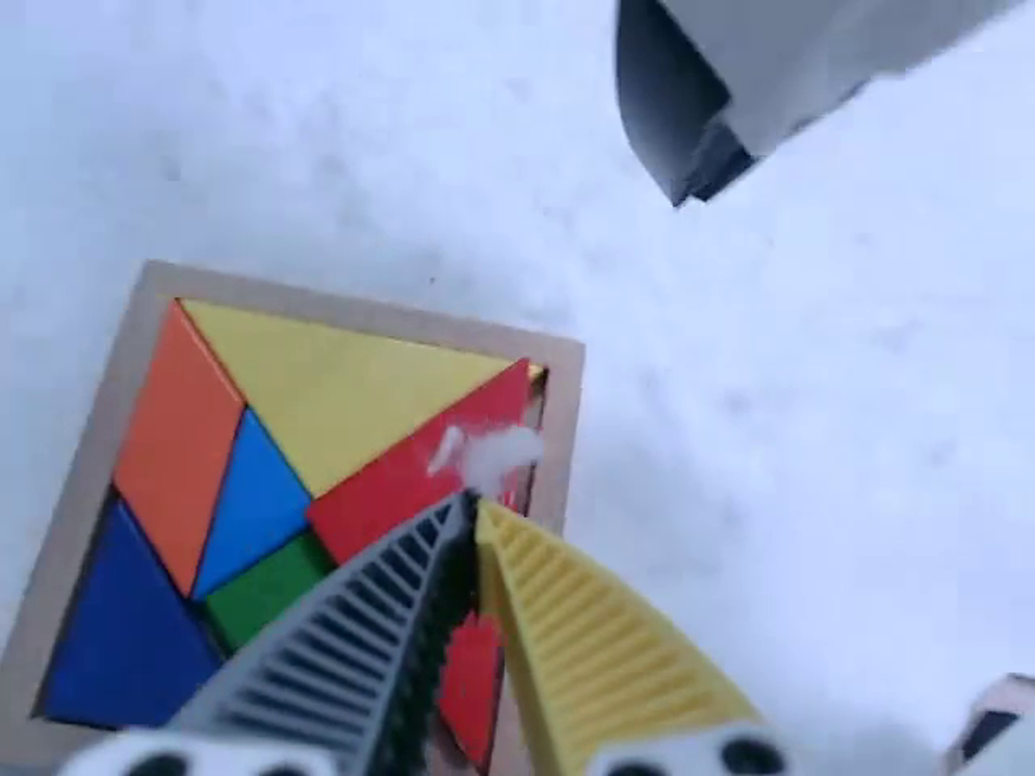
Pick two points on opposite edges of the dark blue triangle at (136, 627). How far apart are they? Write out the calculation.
Actual span ≈ 3.6 cm
Opposite edges: (71, 604), (220, 658)
Apparent span = √((220 - 71)² + (658 - 604)²) = 158 px
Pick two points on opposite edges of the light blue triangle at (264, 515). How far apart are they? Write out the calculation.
Actual span ≈ 2.1 cm
Opposite edges: (217, 502), (304, 527)
Apparent span = √((304 - 217)² + (527 - 502)²) = 91 px
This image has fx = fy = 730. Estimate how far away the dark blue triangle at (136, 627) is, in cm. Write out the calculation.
Depth = focal length × actual span / apparent span = 730 × 3.6 / 158 = 16.6 cm
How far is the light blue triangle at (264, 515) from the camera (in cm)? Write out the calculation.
Depth = focal length × actual span / apparent span = 730 × 2.1 / 91 = 16.8 cm
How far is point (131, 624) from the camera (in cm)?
16.3
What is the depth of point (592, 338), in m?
0.21
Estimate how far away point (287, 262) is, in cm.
20.7
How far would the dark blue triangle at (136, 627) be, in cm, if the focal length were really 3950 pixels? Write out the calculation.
Depth = focal length × actual span / apparent span = 3950 × 3.6 / 158 = 90.0 cm
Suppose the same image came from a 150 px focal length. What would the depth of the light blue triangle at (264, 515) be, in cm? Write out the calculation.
Depth = focal length × actual span / apparent span = 150 × 2.1 / 91 = 3.5 cm
